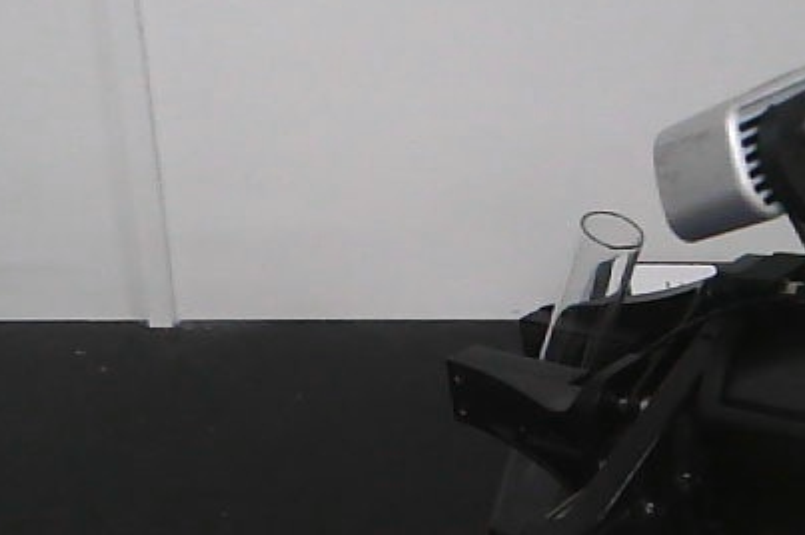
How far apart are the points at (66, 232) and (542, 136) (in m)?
0.47
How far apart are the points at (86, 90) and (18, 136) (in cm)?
8.6
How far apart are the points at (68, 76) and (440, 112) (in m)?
0.34
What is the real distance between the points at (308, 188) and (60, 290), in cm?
28.1
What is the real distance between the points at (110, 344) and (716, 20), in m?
0.65
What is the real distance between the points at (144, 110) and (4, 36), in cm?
14.2
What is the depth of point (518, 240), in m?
0.97
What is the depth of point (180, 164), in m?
0.94
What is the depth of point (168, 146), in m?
0.93
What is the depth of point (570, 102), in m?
0.91
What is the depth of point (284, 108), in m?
0.92
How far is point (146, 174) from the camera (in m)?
0.93
